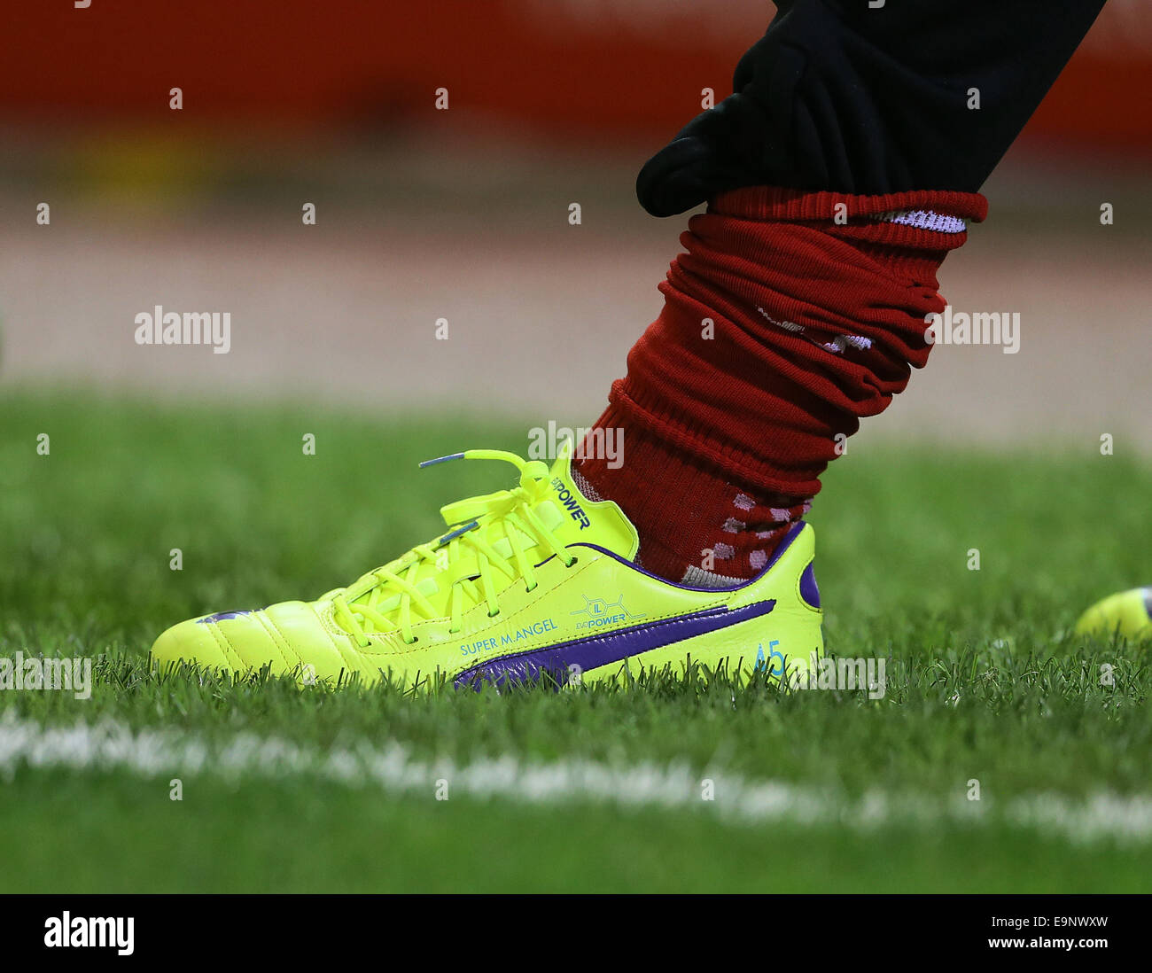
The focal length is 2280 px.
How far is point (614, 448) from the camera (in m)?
1.004
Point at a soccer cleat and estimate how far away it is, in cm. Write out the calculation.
Pixel: (521, 606)
Endpoints: (152, 647), (816, 587)
Span in the image = √((816 − 152)² + (647 − 587)²) = 667 px
Actual span ≈ 28.8 cm
Distance = focal length × actual span ÷ span in the image = 2280 × 28.8 ÷ 667 = 98.4 cm
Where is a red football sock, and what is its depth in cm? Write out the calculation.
Pixel: (768, 366)
Endpoints: (641, 564), (897, 193)
Span in the image = √((897 − 641)² + (564 − 193)²) = 451 px
Actual span ≈ 18.9 cm
Distance = focal length × actual span ÷ span in the image = 2280 × 18.9 ÷ 451 = 95.5 cm
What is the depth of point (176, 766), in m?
0.855
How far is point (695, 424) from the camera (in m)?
0.972
